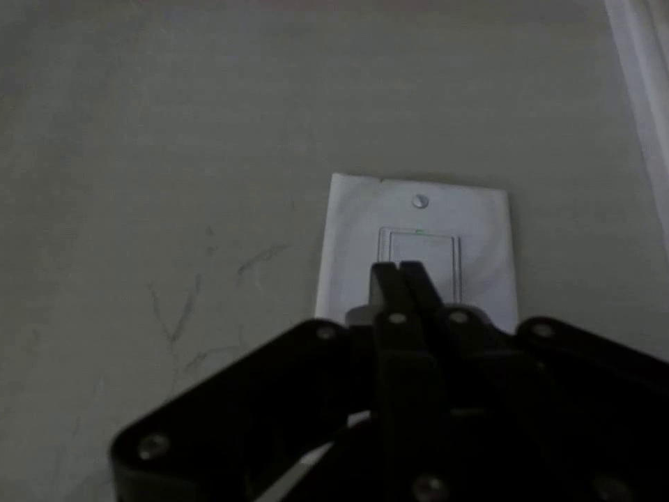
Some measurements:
Give me the range from the camera to the point at (532, 177). Roughly is fine.
Answer: 9 inches.
What's the depth of the point at (608, 169) in this frame? Roughly is fine.
Answer: 9 inches.
Would you say the point at (28, 285) is behind the point at (197, 107), depth-wise, from the camera's view? Return a boolean.
Answer: False
The point at (318, 337) — depth? Roughly is fine.
Answer: 5 inches.
